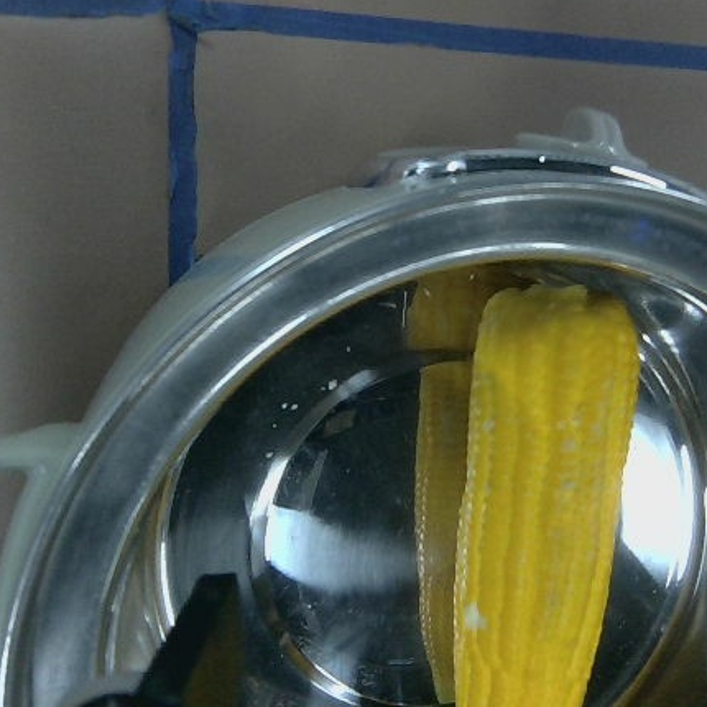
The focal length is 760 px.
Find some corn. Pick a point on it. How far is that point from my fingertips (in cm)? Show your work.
Where the fingertips would meet: pixel (466, 588), depth ~ 16.0 cm
Corn: pixel (554, 365), depth ~ 20.5 cm
Ahead = object depth - fingertip depth = 20.5 - 16.0 = 4.5 cm
Right of the fingertips ~ 2.7 cm
Down from the fingertips ~ -4.4 cm
Straight-line distance = sqrt(ahead**2 + right**2 + down**2) = sqrt(4.5**2 + 2.7**2 + (-4.4)**2) = 6.8 cm
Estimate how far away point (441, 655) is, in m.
0.26
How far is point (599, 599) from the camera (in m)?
0.22
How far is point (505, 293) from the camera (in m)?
0.22
